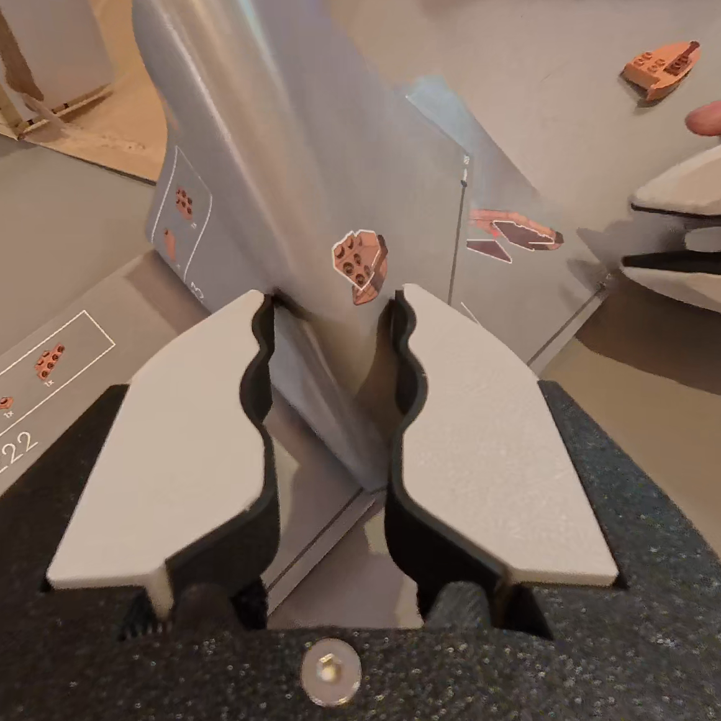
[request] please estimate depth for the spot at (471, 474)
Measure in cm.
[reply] About 7.8 centimetres
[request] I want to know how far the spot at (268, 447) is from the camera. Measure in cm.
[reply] About 8.1 centimetres
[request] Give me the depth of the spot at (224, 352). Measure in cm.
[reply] About 10.0 centimetres
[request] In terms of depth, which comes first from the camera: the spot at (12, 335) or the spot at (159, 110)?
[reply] The spot at (12, 335)
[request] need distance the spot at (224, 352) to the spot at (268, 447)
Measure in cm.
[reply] About 2.8 centimetres
